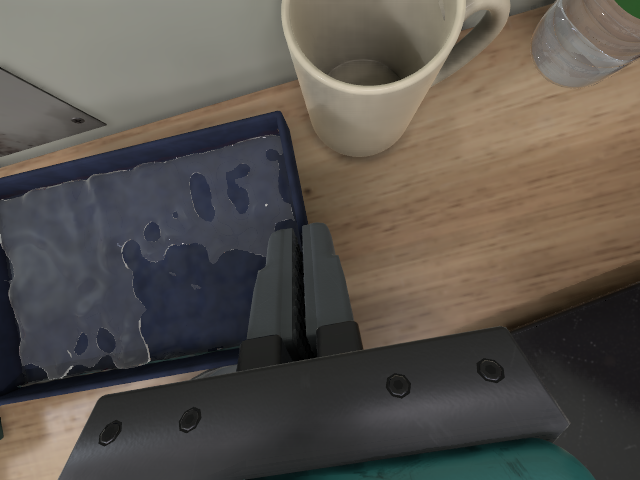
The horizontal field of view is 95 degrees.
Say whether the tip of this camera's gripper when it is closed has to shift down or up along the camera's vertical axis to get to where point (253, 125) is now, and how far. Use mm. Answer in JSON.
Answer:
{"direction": "up", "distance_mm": 63}

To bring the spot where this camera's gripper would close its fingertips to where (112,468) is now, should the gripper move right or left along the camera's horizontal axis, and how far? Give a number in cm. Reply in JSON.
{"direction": "left", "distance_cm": 3.4}

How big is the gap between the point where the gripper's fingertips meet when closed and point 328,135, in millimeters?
99

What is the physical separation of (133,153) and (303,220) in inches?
3.54

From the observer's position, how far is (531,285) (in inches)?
8.14

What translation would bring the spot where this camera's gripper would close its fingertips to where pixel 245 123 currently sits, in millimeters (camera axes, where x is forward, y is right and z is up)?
(4, -29, 62)

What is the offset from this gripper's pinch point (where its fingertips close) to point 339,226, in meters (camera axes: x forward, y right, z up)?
(0.089, 0.020, 0.019)

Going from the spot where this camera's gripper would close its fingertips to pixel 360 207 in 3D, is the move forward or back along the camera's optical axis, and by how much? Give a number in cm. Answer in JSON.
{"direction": "forward", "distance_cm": 8.8}

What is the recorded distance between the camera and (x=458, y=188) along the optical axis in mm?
213

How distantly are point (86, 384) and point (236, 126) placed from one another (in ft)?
0.461

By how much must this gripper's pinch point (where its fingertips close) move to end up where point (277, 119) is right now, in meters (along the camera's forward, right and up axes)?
(0.003, -0.014, 0.064)

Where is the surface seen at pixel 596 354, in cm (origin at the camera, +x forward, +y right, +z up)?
(18.5, 17.6, -7.3)

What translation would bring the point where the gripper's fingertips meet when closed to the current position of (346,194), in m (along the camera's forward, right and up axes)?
(0.089, 0.026, 0.043)

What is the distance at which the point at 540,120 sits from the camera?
210 millimetres

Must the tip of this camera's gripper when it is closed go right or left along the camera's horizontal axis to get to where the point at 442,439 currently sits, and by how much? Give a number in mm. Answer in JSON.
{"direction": "right", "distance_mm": 26}

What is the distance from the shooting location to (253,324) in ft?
0.276

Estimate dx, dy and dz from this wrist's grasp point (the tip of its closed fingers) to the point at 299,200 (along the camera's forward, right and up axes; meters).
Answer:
(0.001, -0.004, 0.026)

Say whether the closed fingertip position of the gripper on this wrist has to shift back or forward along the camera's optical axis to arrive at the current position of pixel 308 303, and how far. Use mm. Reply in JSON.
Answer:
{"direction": "back", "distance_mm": 44}

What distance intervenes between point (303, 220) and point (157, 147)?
80 millimetres

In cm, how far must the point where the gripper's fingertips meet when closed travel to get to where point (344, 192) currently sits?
10.3
